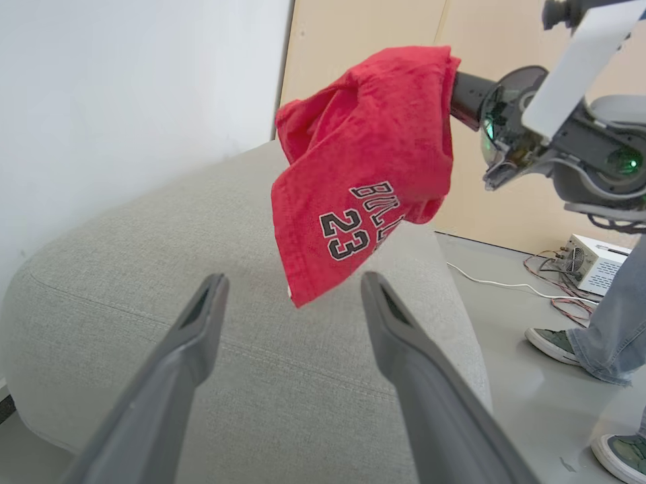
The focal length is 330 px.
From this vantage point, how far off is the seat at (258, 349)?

~12 inches.

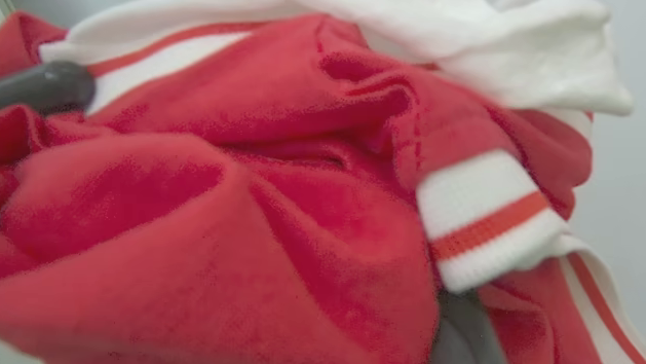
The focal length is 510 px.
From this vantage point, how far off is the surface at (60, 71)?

~5 inches.

